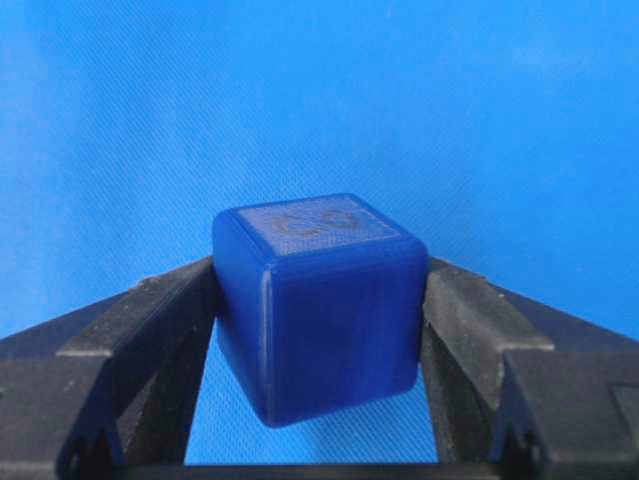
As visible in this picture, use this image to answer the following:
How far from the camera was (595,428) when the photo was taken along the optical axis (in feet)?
0.254

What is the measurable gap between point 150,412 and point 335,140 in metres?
0.121

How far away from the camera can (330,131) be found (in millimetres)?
217

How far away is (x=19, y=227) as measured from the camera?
21.4cm

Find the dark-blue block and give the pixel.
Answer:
[319, 301]

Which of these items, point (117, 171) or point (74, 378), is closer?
point (74, 378)

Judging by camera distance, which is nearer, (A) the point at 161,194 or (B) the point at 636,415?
(B) the point at 636,415

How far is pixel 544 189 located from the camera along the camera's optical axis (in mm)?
208

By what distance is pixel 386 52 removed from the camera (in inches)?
8.78

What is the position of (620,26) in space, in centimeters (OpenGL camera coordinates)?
(10.4, 7.6, -22.1)

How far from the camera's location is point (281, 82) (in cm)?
22.2

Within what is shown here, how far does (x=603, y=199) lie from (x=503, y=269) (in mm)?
40

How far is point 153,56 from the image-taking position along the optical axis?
8.94 inches

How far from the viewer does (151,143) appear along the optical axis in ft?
0.718

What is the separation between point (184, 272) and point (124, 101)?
108 mm

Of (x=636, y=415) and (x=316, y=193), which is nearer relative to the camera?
(x=636, y=415)

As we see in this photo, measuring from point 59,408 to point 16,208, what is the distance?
15.5cm

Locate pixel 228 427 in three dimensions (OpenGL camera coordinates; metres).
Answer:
(-0.026, -0.053, -0.194)
